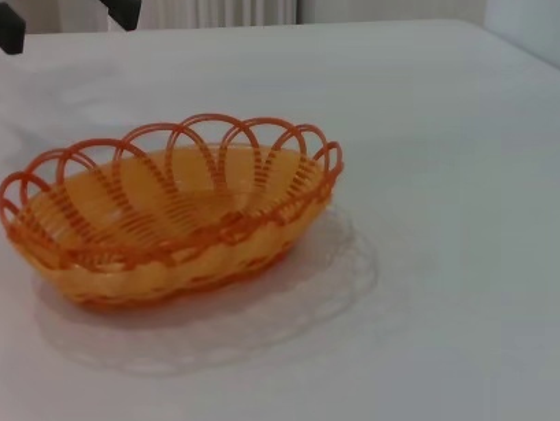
Depth to the spot at pixel [15, 372], please. [m] Return JSON.
=> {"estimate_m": 0.339}
dist the spot at pixel [433, 124] to the spot at pixel [451, 386]? [m] Return JSON.
=> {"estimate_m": 0.298}
Is the spot at pixel [451, 386] less than 0.18 meters away from where the picture was taken? Return JSON.
=> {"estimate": false}
is the spot at pixel [433, 124] closer than 0.9 meters to the camera
Return JSON.
=> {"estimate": true}
How far is the spot at pixel [525, 333] from me, looking through this camera? [m] Return JSON.
=> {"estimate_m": 0.362}
